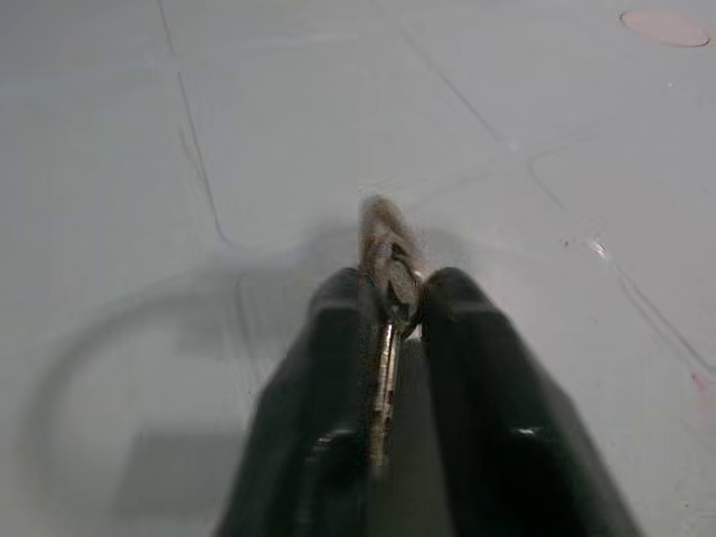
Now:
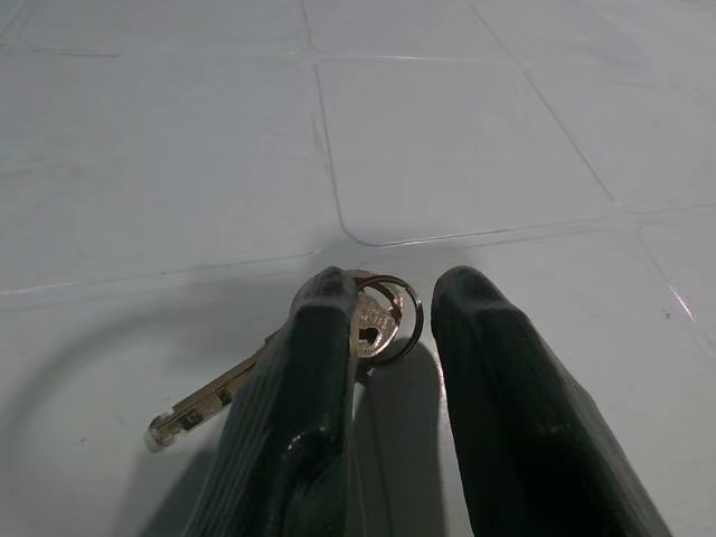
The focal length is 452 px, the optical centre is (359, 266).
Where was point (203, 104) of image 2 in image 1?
[59, 140]
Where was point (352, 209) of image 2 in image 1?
[230, 214]
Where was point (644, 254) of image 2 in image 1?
[537, 189]
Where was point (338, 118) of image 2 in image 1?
[207, 121]
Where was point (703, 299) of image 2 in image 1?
[597, 220]
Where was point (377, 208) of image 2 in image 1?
[255, 207]
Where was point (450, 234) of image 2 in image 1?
[334, 215]
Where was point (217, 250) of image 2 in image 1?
[89, 290]
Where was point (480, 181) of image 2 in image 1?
[362, 153]
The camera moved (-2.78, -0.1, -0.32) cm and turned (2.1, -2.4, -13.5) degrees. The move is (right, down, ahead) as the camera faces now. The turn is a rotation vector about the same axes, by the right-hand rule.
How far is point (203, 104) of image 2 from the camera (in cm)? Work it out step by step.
In image 1: (59, 140)
Lens distortion: small
Without the rotation = (59, 140) rotated by (-2.1, 2.4, 13.5) degrees = (123, 99)
Parallax in x = 123 - 203 = -80 px
Pixels from centre = 123 - 359 = -236 px
Depth = (focal length · move right - pixels from centre · move ahead) / parallax = (452 · (-2.78) - (-236) · (-0.32)) / (-80) = (-1256.56 - 75.52) / (-80) = -1332.08 / (-80) = 16.7 cm
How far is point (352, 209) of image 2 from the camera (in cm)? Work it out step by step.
In image 1: (230, 214)
Lens distortion: small
Without the rotation = (230, 214) rotated by (-2.1, 2.4, 13.5) degrees = (264, 205)
Parallax in x = 264 - 352 = -88 px
Pixels from centre = 264 - 359 = -95 px
Depth = (focal length · move right - pixels from centre · move ahead) / parallax = (452 · (-2.78) - (-95) · (-0.32)) / (-88) = (-1256.56 - 30.4) / (-88) = -1286.96 / (-88) = 14.6 cm
